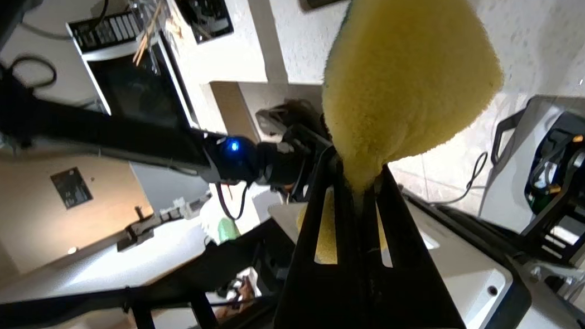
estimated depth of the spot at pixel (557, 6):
8.8 in
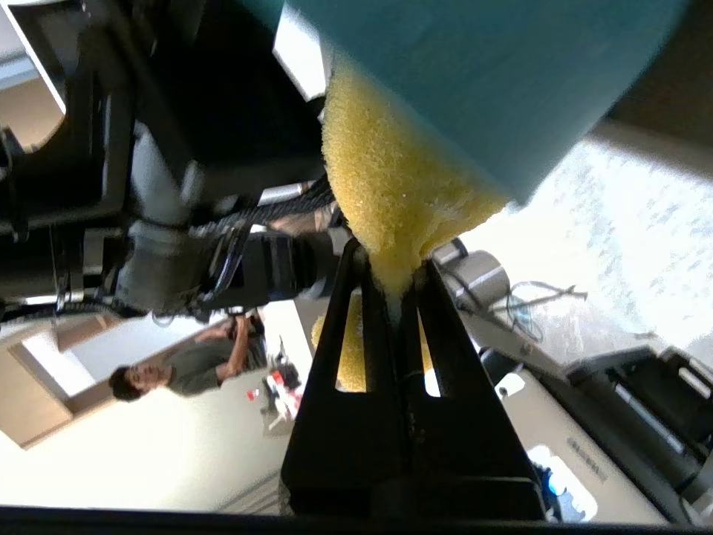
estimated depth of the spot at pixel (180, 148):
5.3 in
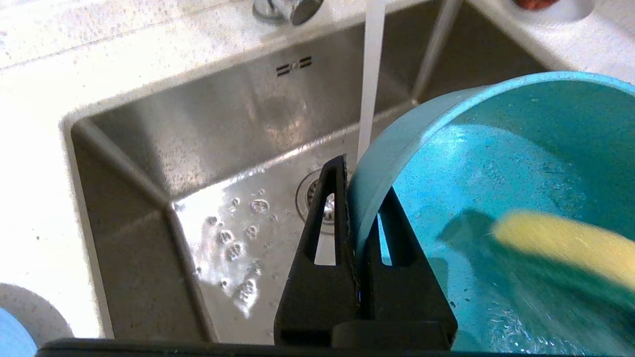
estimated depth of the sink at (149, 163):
16.4 in
